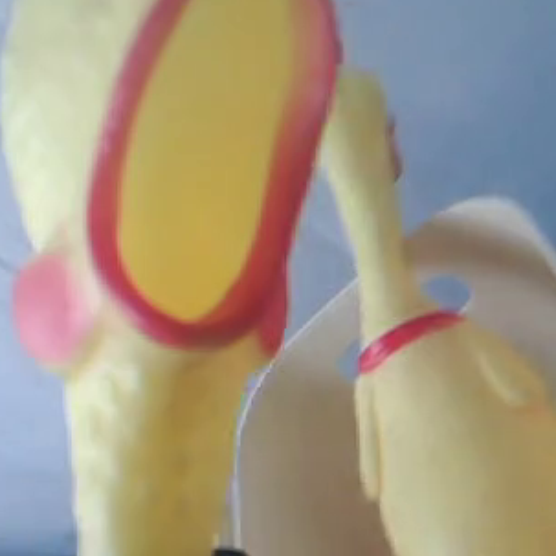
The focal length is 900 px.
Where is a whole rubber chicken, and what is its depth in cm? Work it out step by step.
Location: (509, 527)
Edges: (360, 475), (536, 373)
Size in the image = √((536 − 360)² + (475 − 373)²) = 203 px
Physical size ≈ 8.3 cm
Distance = focal length × physical size ÷ size in the image = 900 × 8.3 ÷ 203 = 36.8 cm
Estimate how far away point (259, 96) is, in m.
0.077
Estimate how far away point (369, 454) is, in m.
0.392
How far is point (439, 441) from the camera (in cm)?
35.9
